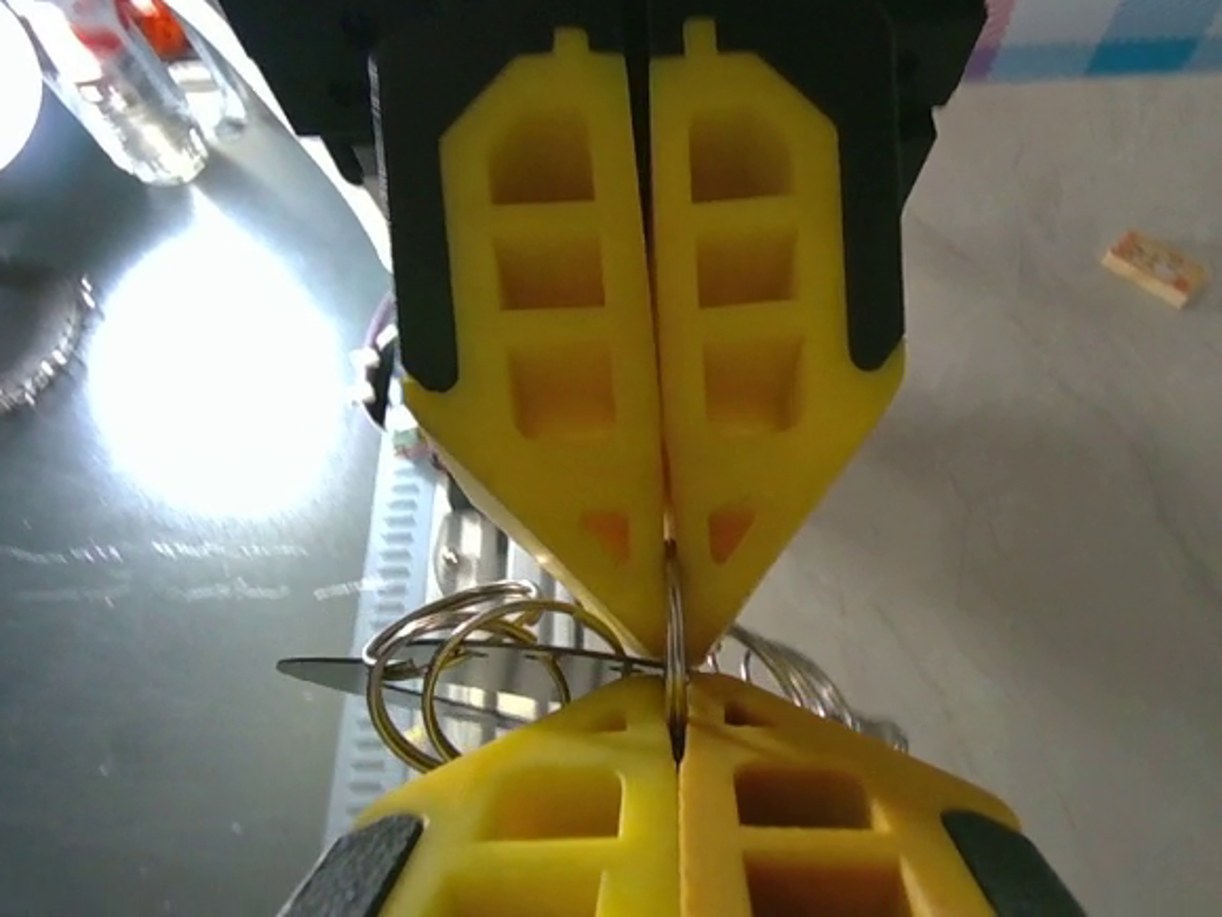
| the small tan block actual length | 2.5 inches. |
